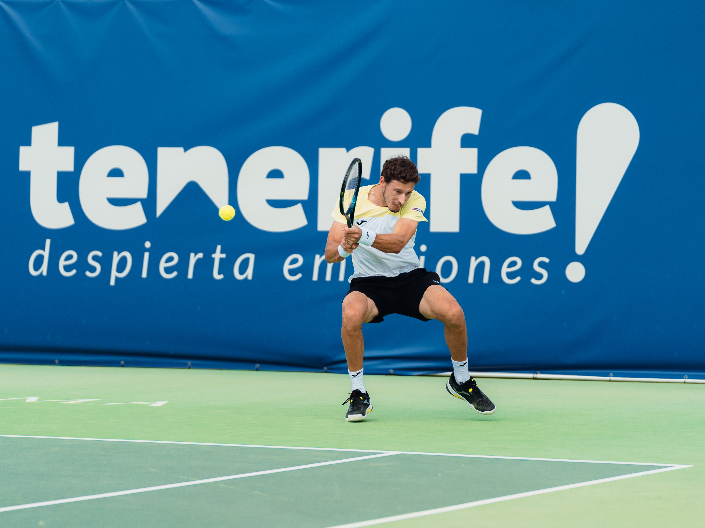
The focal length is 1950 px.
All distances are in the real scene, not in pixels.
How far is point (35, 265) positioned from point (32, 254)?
9cm

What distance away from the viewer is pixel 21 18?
15118mm

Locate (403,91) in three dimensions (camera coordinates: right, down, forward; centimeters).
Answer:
(36, -123, 1385)

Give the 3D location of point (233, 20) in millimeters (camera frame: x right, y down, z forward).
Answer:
(-884, -1811, 14471)

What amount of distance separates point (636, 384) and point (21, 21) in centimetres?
564

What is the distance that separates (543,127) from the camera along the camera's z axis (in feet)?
44.3

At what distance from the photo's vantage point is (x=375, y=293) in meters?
9.24

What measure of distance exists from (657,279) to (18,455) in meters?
7.15

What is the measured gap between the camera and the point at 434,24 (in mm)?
13855

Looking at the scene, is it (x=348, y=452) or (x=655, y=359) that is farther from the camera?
(x=655, y=359)

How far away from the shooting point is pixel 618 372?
13.2 m

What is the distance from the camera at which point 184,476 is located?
6.03 metres

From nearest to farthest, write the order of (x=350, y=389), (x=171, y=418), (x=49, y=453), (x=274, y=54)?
(x=49, y=453)
(x=171, y=418)
(x=350, y=389)
(x=274, y=54)

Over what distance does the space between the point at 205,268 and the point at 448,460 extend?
7898mm

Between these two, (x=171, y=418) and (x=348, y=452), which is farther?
(x=171, y=418)

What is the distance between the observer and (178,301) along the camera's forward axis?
14.4m

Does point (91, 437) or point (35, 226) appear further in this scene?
point (35, 226)

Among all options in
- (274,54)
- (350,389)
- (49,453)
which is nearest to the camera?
(49,453)

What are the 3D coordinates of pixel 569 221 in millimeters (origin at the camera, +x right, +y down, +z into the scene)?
(1494, -295, 13400)

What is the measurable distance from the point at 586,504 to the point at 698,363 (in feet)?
26.3

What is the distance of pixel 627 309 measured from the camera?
1321 centimetres

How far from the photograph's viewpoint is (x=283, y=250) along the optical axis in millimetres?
14122

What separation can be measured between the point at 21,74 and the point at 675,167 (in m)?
5.17
